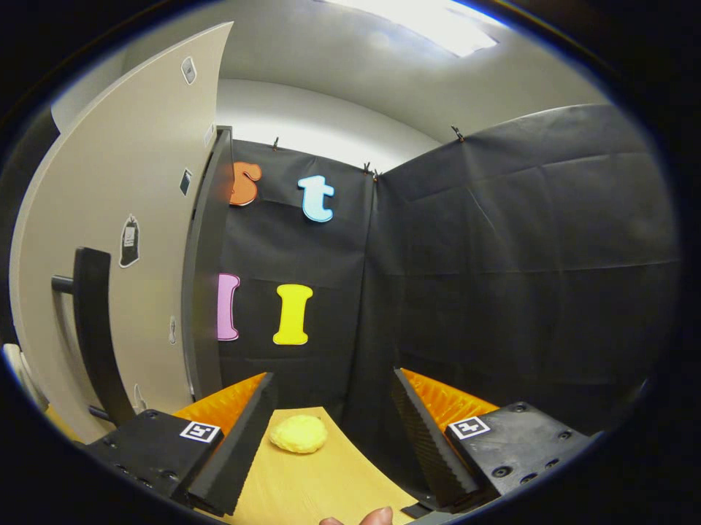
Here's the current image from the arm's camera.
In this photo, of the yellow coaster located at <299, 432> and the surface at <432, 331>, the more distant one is the surface at <432, 331>.
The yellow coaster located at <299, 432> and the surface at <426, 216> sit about 996 millimeters from each other.
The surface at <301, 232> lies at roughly 1098 millimeters from the camera.
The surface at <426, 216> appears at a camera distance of 907 millimeters.
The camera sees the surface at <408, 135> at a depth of 1645 millimeters.
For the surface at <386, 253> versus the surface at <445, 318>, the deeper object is the surface at <386, 253>.
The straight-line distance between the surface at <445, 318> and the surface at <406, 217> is 537 millimeters.
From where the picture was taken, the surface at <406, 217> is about 1030 millimeters away.
